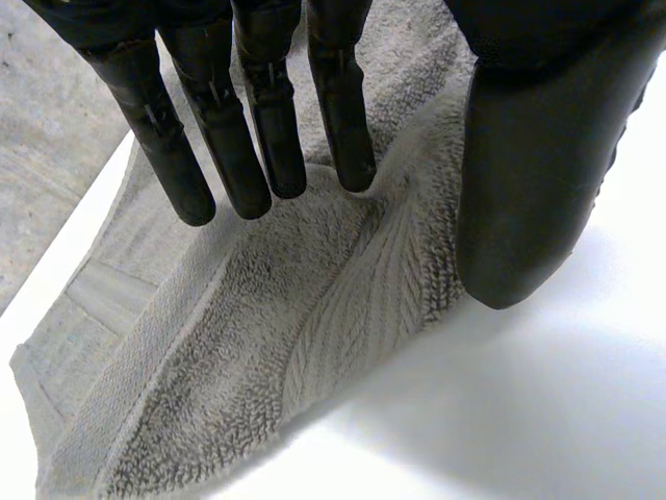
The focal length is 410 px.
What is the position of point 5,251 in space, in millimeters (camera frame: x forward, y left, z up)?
(493, 400, 2)

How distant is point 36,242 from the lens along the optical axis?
517 millimetres

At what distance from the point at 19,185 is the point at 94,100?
0.159m

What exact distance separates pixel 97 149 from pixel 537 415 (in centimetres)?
63.5

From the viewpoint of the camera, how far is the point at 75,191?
0.554 metres

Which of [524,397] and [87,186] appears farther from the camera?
[87,186]

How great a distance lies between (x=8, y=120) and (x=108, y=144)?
0.116 m

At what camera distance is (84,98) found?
1.860ft

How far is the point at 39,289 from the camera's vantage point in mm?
468

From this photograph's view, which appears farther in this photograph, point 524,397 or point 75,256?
point 75,256

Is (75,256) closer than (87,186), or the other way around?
(75,256)

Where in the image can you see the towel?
(260, 345)

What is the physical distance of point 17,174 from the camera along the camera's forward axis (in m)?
0.505

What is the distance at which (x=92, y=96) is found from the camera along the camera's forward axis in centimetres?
57.4

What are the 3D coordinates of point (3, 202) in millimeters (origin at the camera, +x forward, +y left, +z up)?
(494, 403, 62)

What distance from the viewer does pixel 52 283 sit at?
0.454 m

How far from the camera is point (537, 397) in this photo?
12.7cm

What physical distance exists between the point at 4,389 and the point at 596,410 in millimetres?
473
